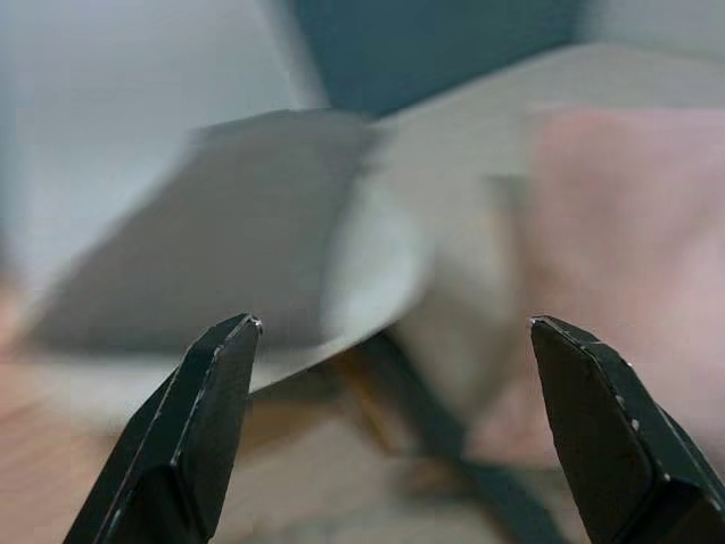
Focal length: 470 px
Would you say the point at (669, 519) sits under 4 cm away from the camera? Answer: No.
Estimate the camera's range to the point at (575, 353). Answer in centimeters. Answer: Roughly 9.2 cm.
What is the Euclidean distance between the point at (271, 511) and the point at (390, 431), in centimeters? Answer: Roughly 23.8 cm.
